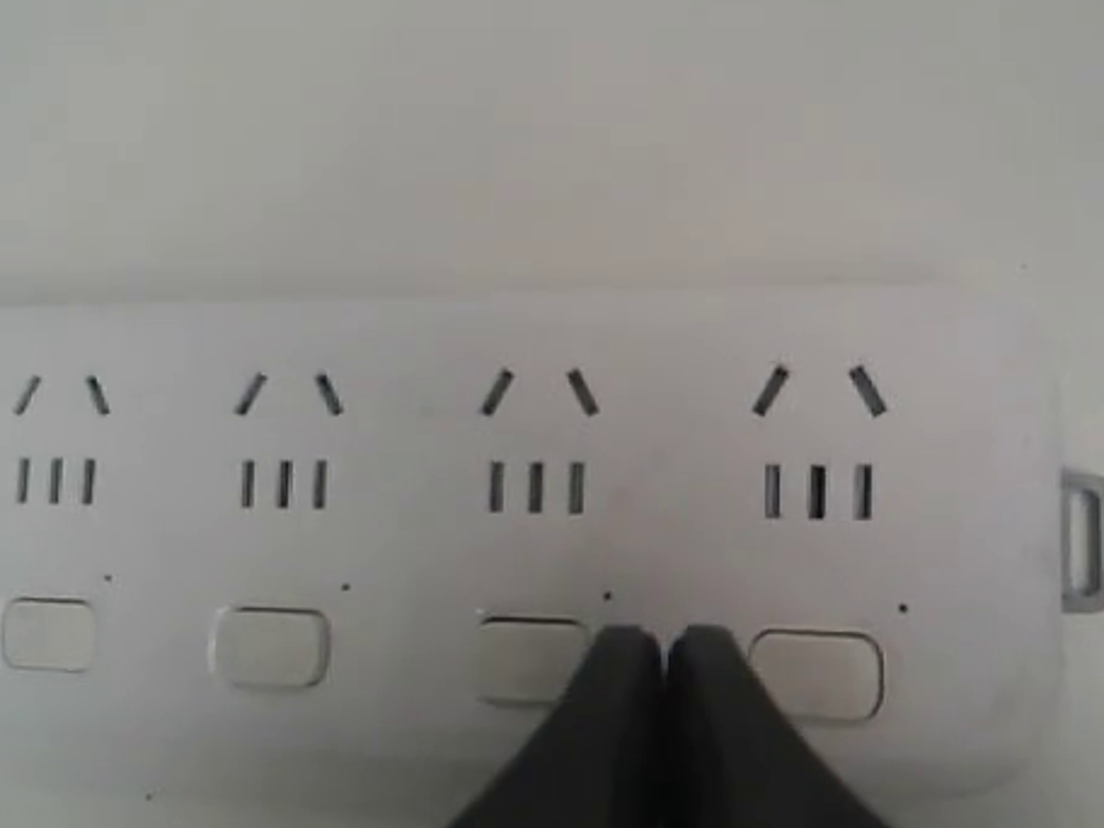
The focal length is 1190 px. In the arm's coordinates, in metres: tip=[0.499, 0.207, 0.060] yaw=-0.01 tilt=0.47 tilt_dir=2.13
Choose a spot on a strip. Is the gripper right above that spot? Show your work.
Strip: pixel (458, 541)
Where the gripper would land: (767, 671)
Gap right in the image ≈ -0.042 m
Gap up in the image ≈ 0.021 m
Image right, in the arm's axes = (cos(yaw), sin(yaw)) = (cos(-0.01), sin(-0.01)) = (1.000, -0.010)
Image up, in the arm's axes = (-sin(yaw), cos(yaw)) = (0.010, 1.000)
Move = gap right · image right + gap up · image up = -0.042 · (1.000, -0.010) + 0.021 · (0.010, 1.000) = (-0.042, 0.021) m
Goal = tip + move = (0.499, 0.207) + (-0.042, 0.021) = (0.457, 0.228) m
Distance to move = √((-0.042)² + 0.021²) = 0.047 m
Lined up (within 0.02 m)? 0.047 ≥ 0.02, so no
